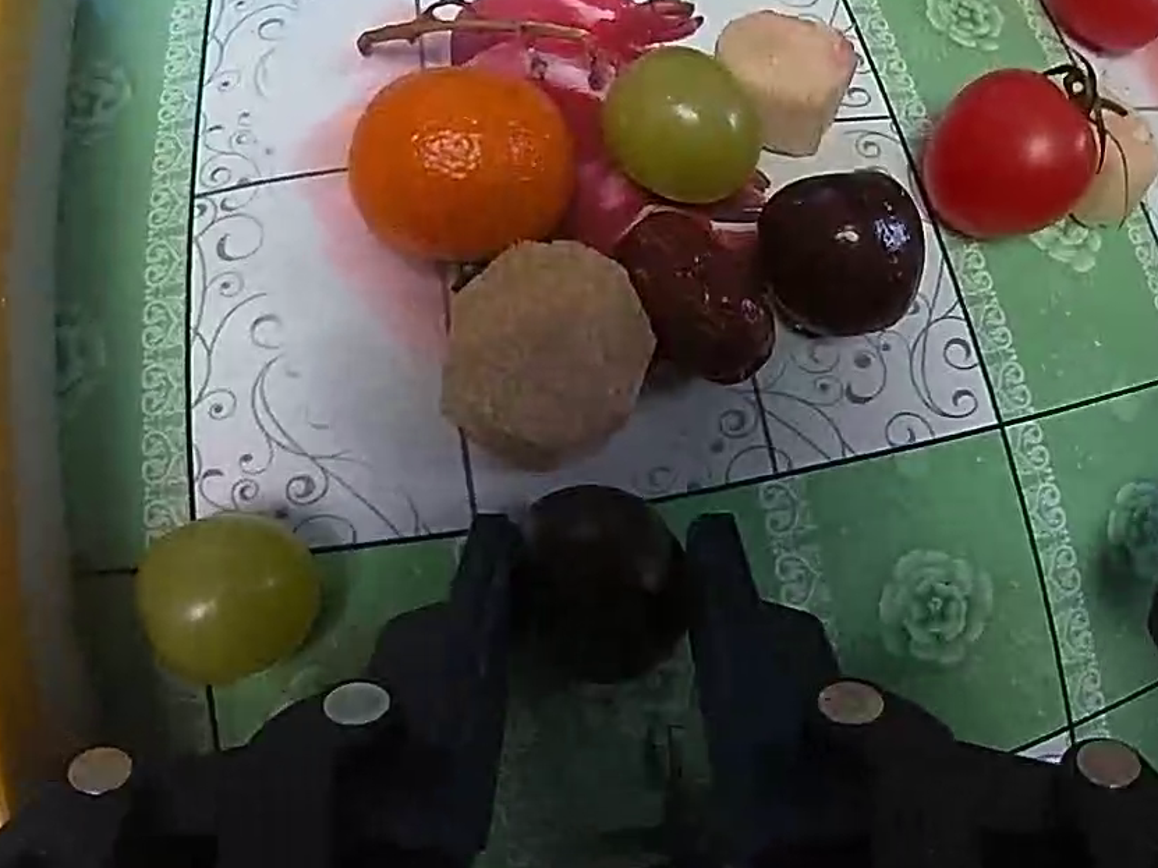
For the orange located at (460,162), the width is 1.3 inches.
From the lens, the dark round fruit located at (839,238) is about 5.1 inches away.
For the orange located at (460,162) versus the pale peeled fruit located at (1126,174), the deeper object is the pale peeled fruit.
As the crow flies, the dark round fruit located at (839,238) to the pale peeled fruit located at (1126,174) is 2.9 inches.
